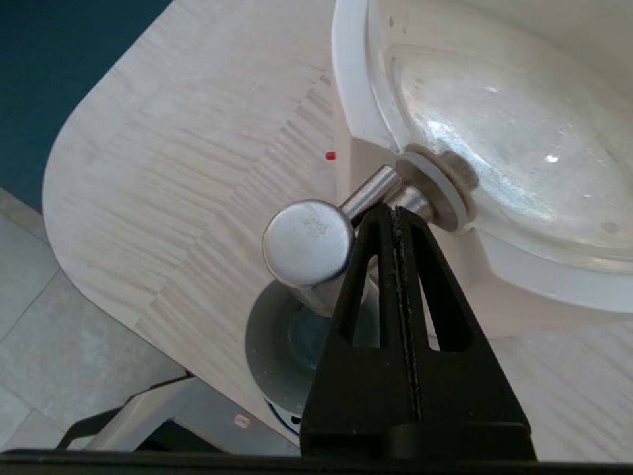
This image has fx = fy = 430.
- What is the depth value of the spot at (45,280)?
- 47.7 in.
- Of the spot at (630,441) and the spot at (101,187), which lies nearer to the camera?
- The spot at (630,441).
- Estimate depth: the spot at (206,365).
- 14.2 in.
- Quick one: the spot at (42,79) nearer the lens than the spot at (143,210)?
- No.
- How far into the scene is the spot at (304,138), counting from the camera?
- 16.0 in.
